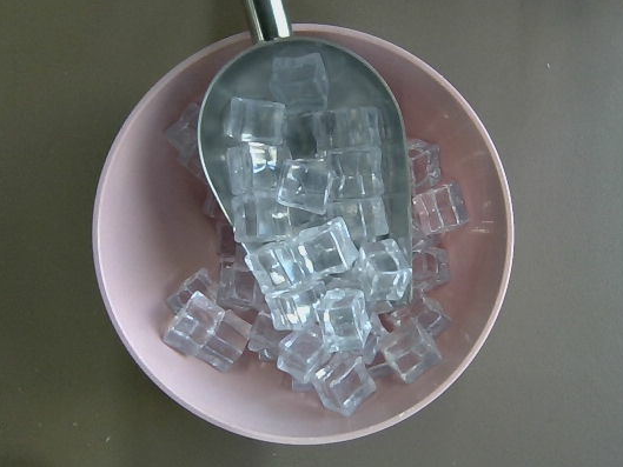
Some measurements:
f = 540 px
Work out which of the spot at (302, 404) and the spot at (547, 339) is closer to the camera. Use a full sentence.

Between the spot at (302, 404) and the spot at (547, 339), the one more in the foreground is the spot at (302, 404).

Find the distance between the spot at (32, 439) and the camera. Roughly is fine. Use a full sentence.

The distance from the camera to the spot at (32, 439) is 36 centimetres.

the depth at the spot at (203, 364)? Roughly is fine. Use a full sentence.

The distance from the camera to the spot at (203, 364) is 29 centimetres.

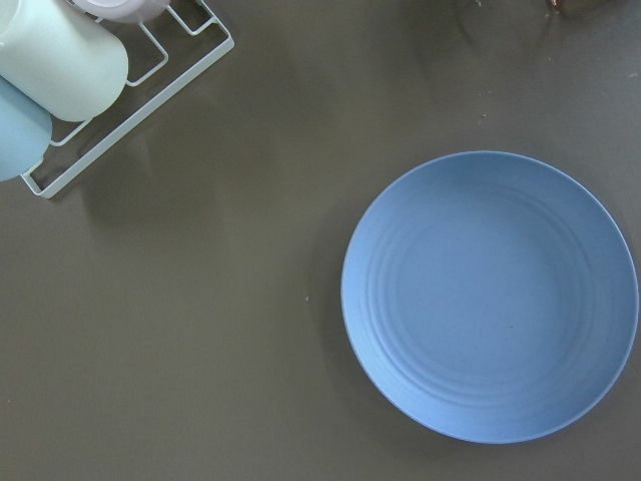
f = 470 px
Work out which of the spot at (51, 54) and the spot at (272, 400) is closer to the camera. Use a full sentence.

Between the spot at (51, 54) and the spot at (272, 400), the one more in the foreground is the spot at (51, 54).

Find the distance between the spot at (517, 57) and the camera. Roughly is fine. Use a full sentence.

The distance from the camera to the spot at (517, 57) is 41 centimetres.

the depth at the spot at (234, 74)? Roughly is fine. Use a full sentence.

The distance from the camera to the spot at (234, 74) is 43 centimetres.

